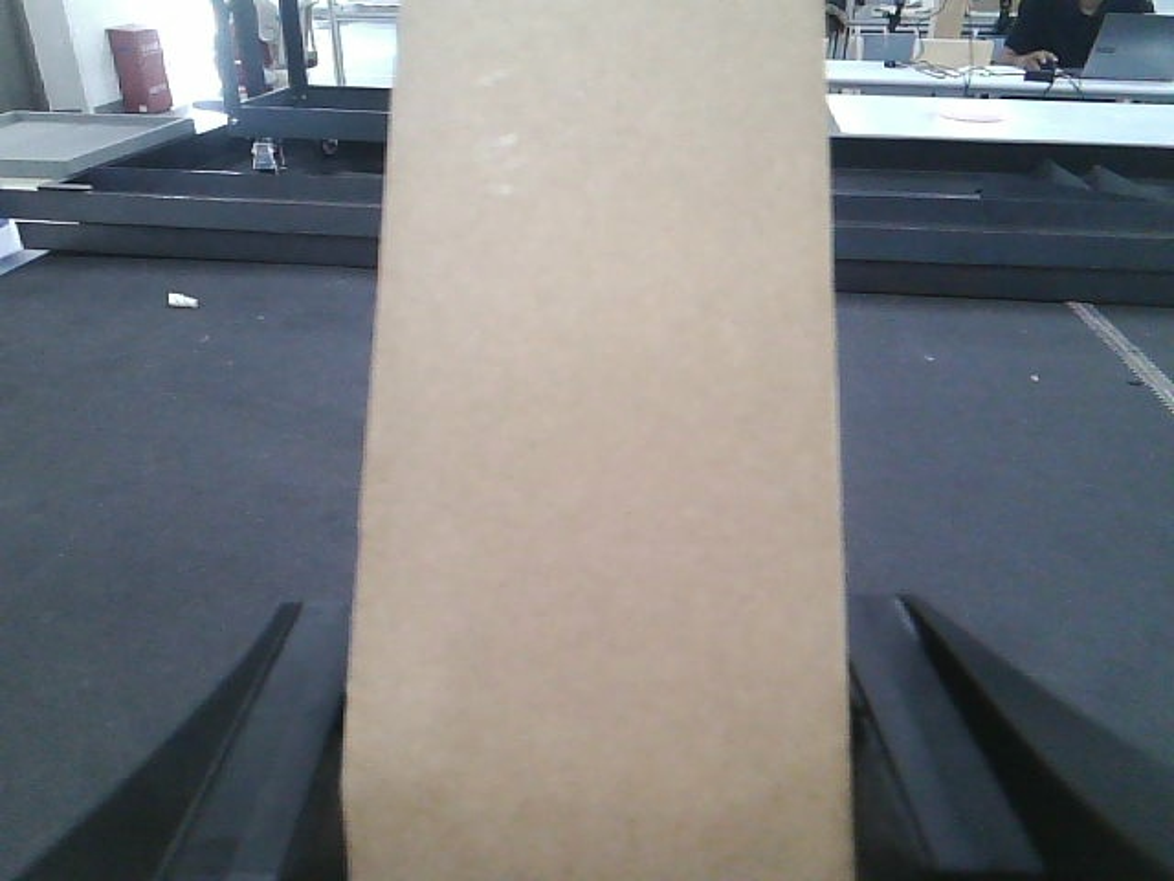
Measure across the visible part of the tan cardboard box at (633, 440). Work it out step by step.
Physical span ≈ 4.5 cm
Endpoints: (365, 440), (839, 440)
Span in the image = 839 − 365 = 474 px
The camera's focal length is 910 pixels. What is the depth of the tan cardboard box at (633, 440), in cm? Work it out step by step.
Distance from the camera = focal length × physical span / span in the image = 910 × 4.5 / 474 = 8.6 cm
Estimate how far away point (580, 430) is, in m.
0.090
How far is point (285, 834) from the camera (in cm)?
8.9
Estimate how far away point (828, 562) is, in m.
0.085
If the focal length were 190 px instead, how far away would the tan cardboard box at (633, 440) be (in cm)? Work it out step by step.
Distance from the camera = focal length × physical span / span in the image = 190 × 4.5 / 474 = 1.8 cm
